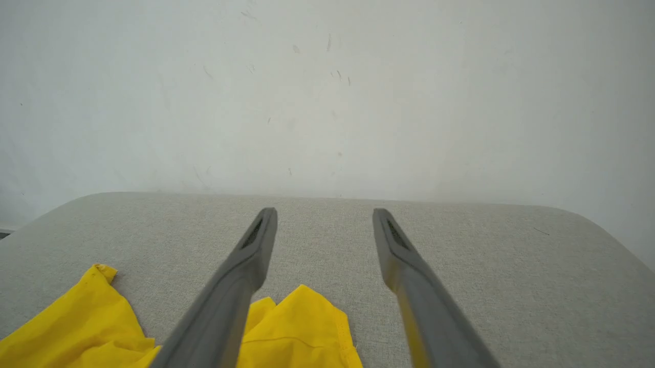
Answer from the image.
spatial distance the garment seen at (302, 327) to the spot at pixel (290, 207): 9.9in
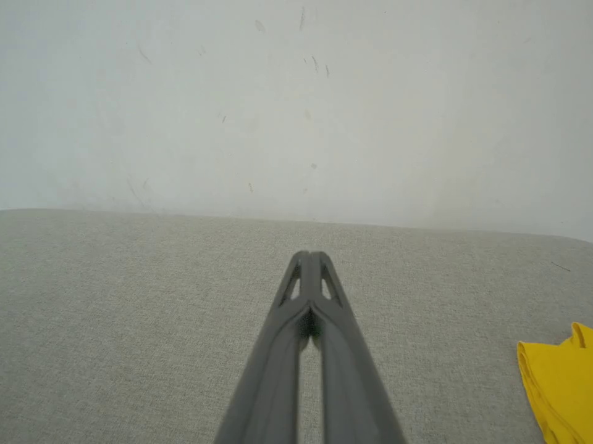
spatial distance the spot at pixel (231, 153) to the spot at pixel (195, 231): 7.4in
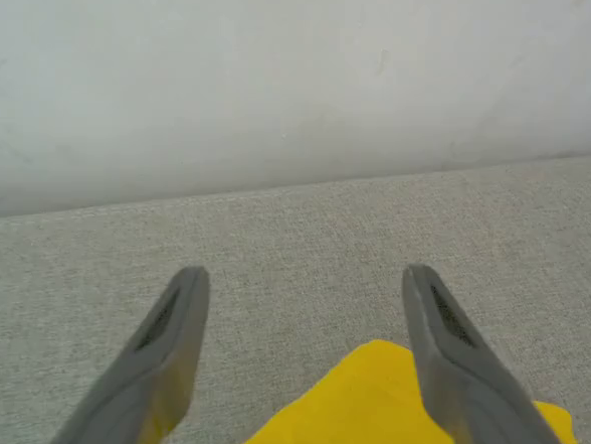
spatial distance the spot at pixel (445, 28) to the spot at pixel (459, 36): 0.5in
